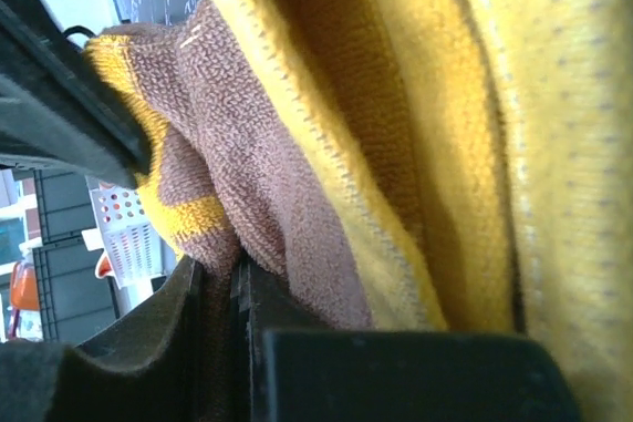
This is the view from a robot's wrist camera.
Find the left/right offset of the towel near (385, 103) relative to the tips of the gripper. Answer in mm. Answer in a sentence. The left/right displacement of the towel near (385, 103) relative to the tool tip is 30 millimeters right.
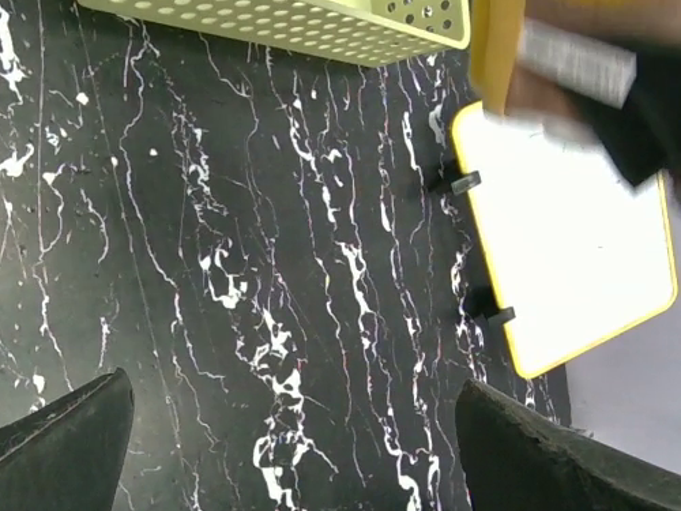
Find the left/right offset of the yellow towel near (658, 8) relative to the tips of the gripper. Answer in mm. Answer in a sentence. The left/right displacement of the yellow towel near (658, 8) relative to the tool tip is 140 millimeters right.
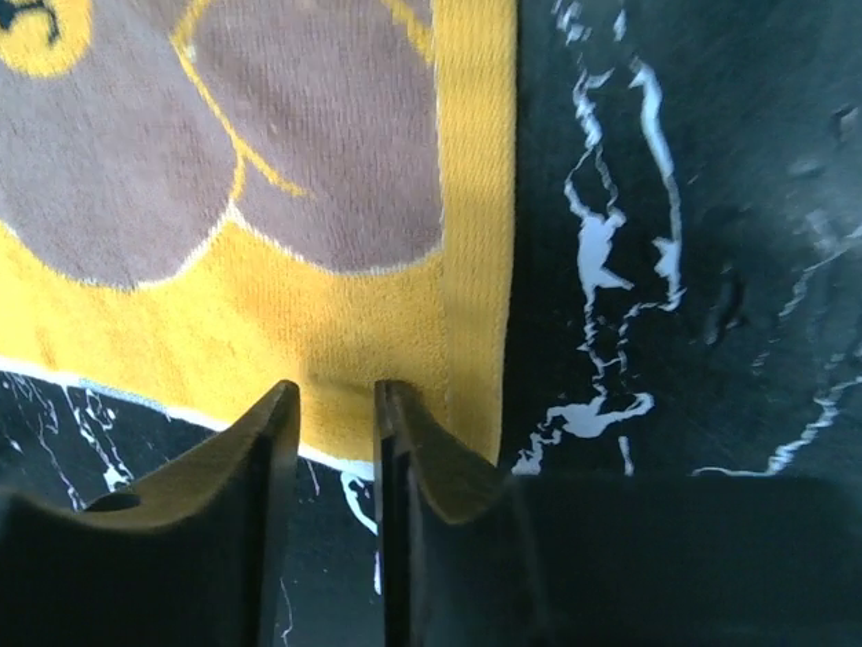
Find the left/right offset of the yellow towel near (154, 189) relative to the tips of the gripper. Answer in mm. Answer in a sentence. The left/right displacement of the yellow towel near (154, 189) relative to the tool tip is 49 millimeters left.
